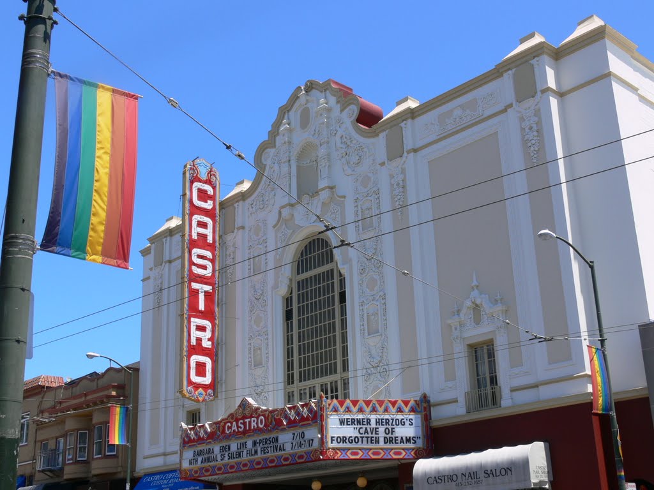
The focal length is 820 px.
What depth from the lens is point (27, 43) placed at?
6230 millimetres

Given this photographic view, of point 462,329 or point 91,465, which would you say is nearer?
point 462,329

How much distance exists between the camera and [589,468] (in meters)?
18.5

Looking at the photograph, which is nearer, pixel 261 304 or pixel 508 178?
pixel 508 178

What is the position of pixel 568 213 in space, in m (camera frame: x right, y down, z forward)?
(6.09, -0.80, 20.70)

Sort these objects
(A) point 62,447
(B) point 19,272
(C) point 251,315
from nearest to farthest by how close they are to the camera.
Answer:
(B) point 19,272
(C) point 251,315
(A) point 62,447

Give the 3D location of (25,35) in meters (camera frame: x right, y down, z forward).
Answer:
(-2.30, -1.60, 6.27)

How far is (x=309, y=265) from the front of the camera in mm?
27562

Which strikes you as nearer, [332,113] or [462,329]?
[462,329]

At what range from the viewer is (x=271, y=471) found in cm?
2458

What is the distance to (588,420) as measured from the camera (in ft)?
61.5

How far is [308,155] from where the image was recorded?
94.7ft

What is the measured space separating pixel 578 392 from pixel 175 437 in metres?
16.4

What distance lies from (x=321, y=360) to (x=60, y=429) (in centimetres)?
1516

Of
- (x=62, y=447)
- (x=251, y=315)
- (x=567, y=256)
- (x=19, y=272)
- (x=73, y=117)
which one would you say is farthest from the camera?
(x=62, y=447)

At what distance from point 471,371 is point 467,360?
288mm

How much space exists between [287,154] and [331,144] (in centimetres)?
194

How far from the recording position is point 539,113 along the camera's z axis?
21.8 metres

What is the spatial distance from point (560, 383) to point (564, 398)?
1.50 ft

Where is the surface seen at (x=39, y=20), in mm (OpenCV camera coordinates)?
(-2193, -1716, 6270)

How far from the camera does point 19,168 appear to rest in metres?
5.90

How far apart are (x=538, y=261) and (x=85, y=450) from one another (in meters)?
21.5

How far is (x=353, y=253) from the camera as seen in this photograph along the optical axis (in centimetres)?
2577
